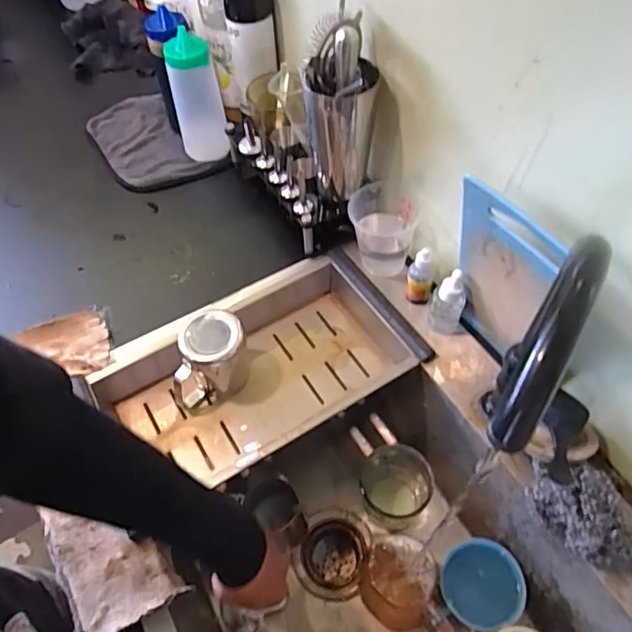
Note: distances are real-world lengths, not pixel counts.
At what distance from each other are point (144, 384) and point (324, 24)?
45.1cm

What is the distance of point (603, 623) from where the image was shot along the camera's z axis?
1.670 ft

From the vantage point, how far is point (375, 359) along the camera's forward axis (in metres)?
0.680

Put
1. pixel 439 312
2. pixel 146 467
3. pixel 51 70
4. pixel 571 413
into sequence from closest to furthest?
pixel 146 467 < pixel 571 413 < pixel 439 312 < pixel 51 70

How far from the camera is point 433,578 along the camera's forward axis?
583mm

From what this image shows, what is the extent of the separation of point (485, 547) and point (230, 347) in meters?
0.381

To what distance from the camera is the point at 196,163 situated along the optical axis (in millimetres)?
833

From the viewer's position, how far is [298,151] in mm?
720

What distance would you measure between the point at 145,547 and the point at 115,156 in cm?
61.7

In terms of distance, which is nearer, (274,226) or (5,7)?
(274,226)

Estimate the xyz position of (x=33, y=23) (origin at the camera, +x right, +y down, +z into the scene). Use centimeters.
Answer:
(-57.5, -59.6, 108.1)

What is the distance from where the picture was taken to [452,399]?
58.7 centimetres

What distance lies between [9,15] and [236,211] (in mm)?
743

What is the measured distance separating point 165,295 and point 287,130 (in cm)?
27.3

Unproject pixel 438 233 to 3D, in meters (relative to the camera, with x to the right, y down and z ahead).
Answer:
(0.149, -0.101, 0.647)

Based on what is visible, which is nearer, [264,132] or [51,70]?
[264,132]

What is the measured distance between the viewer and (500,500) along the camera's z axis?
0.587m

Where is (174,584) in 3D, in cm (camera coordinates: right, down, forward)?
(-13.3, 25.1, 49.8)

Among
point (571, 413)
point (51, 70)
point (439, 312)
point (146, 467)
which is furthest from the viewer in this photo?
point (51, 70)

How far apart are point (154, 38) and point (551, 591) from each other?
0.856 m

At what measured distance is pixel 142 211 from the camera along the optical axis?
781mm

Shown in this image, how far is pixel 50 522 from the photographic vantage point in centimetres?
52.1

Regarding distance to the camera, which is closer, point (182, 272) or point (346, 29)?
point (346, 29)
